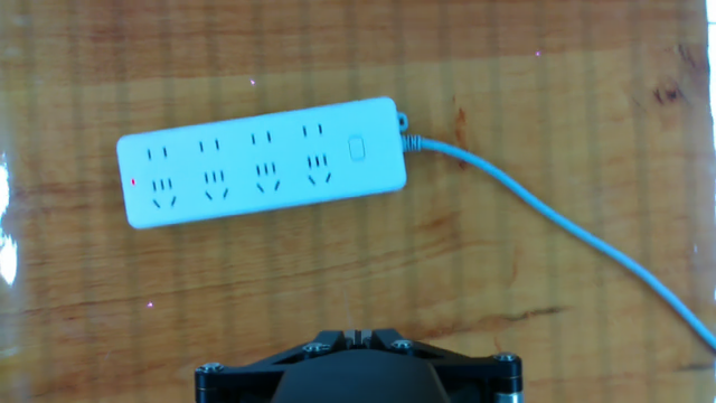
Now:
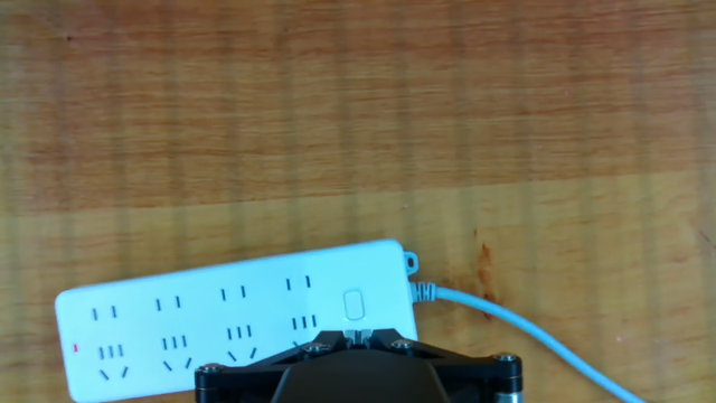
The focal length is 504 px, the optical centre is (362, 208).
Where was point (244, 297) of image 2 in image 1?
[270, 141]
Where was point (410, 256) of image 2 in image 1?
[401, 117]
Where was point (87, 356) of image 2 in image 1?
[143, 188]
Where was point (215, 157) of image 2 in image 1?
[243, 36]
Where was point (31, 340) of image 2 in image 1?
[92, 187]
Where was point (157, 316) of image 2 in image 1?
[200, 155]
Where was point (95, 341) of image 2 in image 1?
[149, 176]
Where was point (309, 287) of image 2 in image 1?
[321, 133]
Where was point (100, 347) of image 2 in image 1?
[153, 181]
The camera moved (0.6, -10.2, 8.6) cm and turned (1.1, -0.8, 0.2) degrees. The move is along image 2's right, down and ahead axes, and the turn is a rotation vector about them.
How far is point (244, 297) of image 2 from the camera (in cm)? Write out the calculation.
Same point in image 1: (270, 141)
Lens distortion: small
Without the rotation = (270, 141) rotated by (-1.1, 0.8, -0.2) degrees = (277, 151)
Parallax in y = 151 - 297 = -146 px
Pixels from centre = 151 - 208 = -57 px
Depth = (focal length * move down - pixels from centre * move ahead) / parallax = (504 * (-10.2) - (-57) * 8.6) / (-146) = (-5140.8 - (-490.2)) / (-146) = -4650.6 / (-146) = 31.9 cm
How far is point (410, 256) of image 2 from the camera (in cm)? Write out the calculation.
Same point in image 1: (401, 117)
Lens distortion: small
Without the rotation = (401, 117) rotated by (-1.1, 0.8, -0.2) degrees = (408, 127)
Parallax in y = 127 - 256 = -129 px
Pixels from centre = 127 - 208 = -81 px
Depth = (focal length * move down - pixels from centre * move ahead) / parallax = (504 * (-10.2) - (-81) * 8.6) / (-129) = (-5140.8 - (-696.6)) / (-129) = -4444.2 / (-129) = 34.5 cm
